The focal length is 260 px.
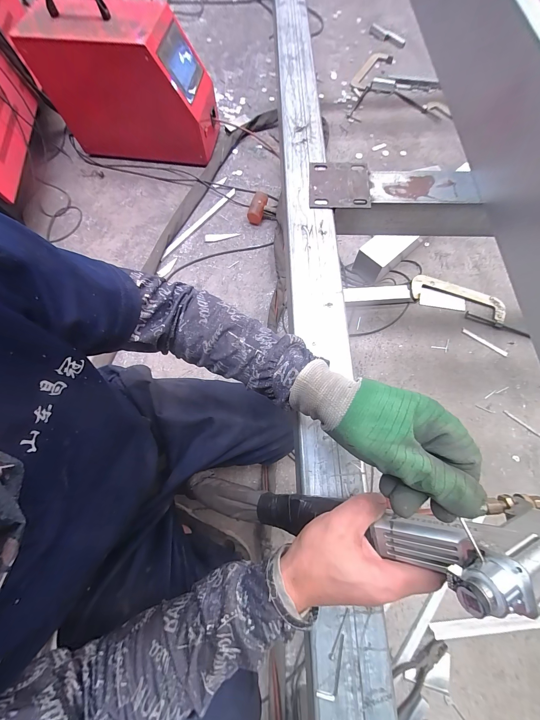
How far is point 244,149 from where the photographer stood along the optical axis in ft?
3.95

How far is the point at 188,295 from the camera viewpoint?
298 mm

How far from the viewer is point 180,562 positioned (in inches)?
14.96

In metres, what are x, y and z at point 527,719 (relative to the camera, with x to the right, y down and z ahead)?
(0.585, 0.816, 0.585)

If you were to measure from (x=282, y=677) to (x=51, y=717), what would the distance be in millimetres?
648

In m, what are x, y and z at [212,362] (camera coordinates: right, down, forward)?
(-0.067, 0.003, 0.300)

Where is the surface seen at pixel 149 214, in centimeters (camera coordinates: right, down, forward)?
(-51.5, -62.0, 109.9)

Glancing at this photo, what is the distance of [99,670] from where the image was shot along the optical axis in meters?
0.24

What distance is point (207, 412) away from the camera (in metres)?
0.49

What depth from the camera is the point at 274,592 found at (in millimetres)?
222

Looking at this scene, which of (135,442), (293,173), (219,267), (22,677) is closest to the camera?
(22,677)

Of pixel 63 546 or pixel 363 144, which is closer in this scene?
pixel 63 546

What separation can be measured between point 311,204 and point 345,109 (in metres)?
1.38

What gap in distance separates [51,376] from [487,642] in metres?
1.05

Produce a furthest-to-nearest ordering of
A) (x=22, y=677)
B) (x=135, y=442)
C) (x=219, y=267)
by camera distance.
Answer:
(x=219, y=267)
(x=135, y=442)
(x=22, y=677)

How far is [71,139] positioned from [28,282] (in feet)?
5.17

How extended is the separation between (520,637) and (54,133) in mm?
2655

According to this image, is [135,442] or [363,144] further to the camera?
[363,144]

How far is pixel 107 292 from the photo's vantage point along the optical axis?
0.23 metres

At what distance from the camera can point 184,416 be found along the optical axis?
1.550ft

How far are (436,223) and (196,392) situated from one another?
0.57 m

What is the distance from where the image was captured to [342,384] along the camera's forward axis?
0.22 meters

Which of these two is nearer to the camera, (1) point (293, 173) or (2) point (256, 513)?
(2) point (256, 513)
